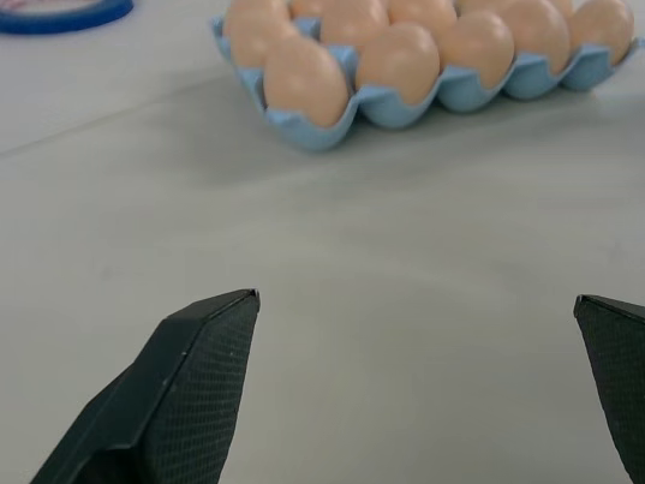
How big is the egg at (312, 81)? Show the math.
Physical size ≈ 4.1 cm
Edge pixels: (266, 64), (348, 95)
Size in the image = √((348 - 266)² + (95 - 64)²) = 88 px
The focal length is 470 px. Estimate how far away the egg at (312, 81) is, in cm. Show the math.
Depth = focal length · physical size / size in the image = 470 · 4.1 / 88 = 21.9 cm
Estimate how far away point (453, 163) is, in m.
0.232
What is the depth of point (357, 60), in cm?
23.1
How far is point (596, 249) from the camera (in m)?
0.184
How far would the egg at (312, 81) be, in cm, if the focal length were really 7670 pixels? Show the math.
Depth = focal length · physical size / size in the image = 7670 · 4.1 / 88 = 357.4 cm
